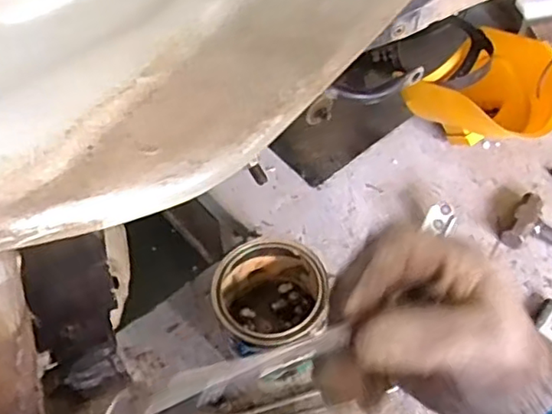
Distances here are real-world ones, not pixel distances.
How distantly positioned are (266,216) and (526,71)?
56.8 centimetres

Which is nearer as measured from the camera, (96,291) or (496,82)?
(96,291)

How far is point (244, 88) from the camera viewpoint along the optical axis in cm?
13.3

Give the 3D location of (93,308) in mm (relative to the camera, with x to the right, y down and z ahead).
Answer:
(-99, 55, 352)

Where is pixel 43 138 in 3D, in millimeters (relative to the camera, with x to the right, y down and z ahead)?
(-46, -14, 129)

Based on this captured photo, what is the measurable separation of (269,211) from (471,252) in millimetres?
811

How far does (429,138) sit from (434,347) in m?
1.008

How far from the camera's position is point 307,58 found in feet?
0.435

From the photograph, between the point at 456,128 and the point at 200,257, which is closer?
the point at 456,128

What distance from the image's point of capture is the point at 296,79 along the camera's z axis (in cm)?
13.1

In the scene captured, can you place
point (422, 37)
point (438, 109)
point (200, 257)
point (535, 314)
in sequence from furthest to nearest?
point (422, 37)
point (200, 257)
point (438, 109)
point (535, 314)

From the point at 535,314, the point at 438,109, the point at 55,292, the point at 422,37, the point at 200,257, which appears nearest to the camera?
the point at 55,292

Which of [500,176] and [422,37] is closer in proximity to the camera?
[500,176]

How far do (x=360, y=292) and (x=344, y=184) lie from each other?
87.6 cm

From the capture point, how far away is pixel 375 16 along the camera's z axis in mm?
135

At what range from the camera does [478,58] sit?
47.03 inches

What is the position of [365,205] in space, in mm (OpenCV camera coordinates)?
(167, -3, 1115)

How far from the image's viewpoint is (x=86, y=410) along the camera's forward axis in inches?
16.38

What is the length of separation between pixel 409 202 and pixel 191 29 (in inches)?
39.94

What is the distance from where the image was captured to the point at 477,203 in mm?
1093

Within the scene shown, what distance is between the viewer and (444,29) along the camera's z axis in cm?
193.8

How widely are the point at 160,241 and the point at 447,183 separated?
0.866 m

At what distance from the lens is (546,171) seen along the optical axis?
1130mm
